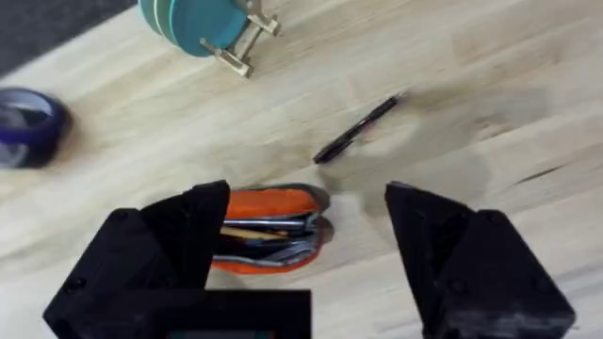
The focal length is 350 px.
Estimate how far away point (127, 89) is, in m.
0.514
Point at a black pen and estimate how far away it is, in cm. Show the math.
Location: (332, 151)
Opposite edges: (315, 163), (407, 92)
Size in pixels = sqrt((407 - 315)**2 + (163 - 92)**2) = 116 px
True size ~ 14.3 cm
Distance = focal length * true size / size in pixels = 350 * 14.3 / 116 = 43.1 cm
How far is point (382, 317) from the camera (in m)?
0.430
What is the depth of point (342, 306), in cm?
44.1
